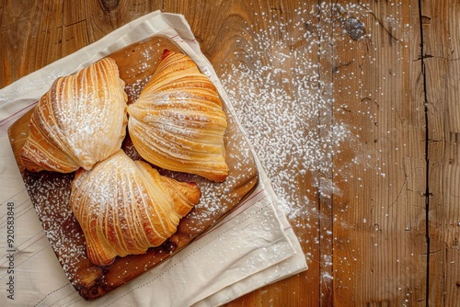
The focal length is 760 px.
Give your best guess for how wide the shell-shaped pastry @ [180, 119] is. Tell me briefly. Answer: About 82 mm, judging by the image.
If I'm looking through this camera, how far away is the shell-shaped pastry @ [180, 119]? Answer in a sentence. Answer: I'd say 645 mm.
